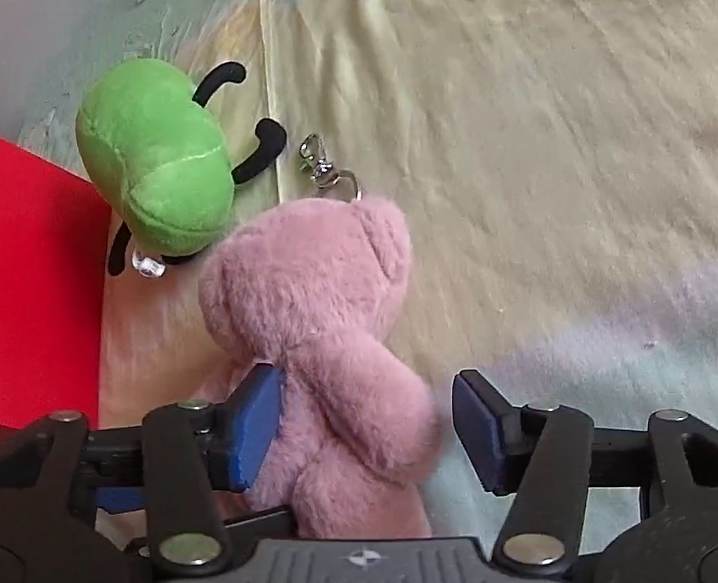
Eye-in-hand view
Query: camera to the red box located at [5, 292] distance pls
Roughly is fine.
Result: The depth is 12 in.
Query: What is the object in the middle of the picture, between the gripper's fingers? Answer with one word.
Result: Plushie
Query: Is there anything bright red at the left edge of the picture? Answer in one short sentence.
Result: Yes, there is a bright red object at the left edge.
Query: how far between the bear located at [311, 276] and the red box located at [5, 292]
Roughly is fine.
Result: Straight line: 10 in.
Query: Find the depth of the bear located at [311, 276]. Roughly is fine.
Result: I'd estimate 6 in.
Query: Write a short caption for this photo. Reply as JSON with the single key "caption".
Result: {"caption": "A pink plush toy with a metal clip lies between two gripper fingers, next to a green plush toy with black limbs."}
Query: Compare the depth of the spot at pixel [463, 188] and the spot at pixel [543, 356]. Which is farther?
Result: I'd go with the spot at pixel [463, 188].
